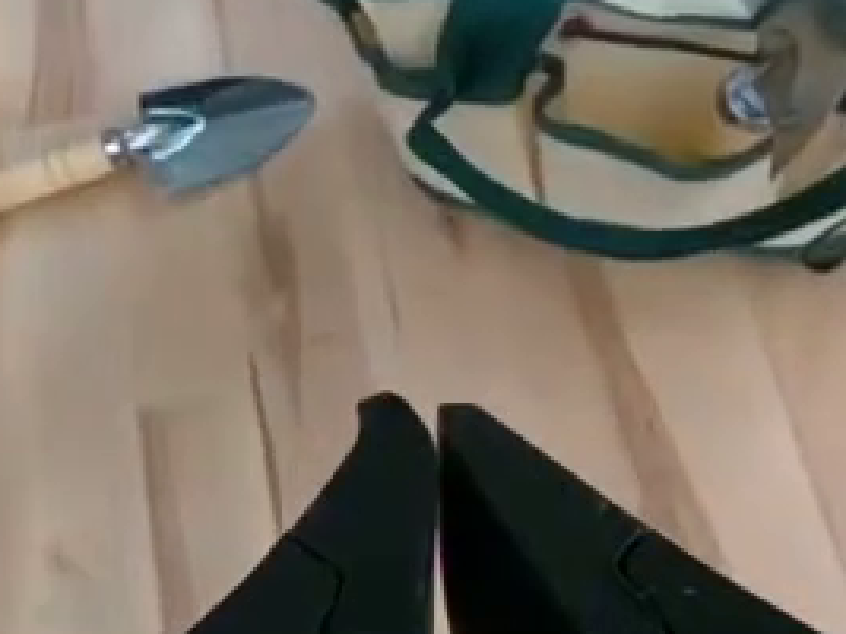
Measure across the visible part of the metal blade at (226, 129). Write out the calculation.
Real span ≈ 5.8 cm
Opposite edges: (166, 143), (312, 111)
Span in pixels = √((312 − 166)² + (143 − 111)²) = 149 px
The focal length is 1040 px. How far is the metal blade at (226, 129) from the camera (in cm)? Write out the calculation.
Distance from the camera = focal length × real span ÷ span in pixels = 1040 × 5.8 ÷ 149 = 40.5 cm
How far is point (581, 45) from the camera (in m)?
0.254
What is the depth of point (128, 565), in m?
0.354
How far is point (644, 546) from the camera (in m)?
0.072
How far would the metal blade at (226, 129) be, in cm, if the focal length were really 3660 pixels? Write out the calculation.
Distance from the camera = focal length × real span ÷ span in pixels = 3660 × 5.8 ÷ 149 = 142.5 cm
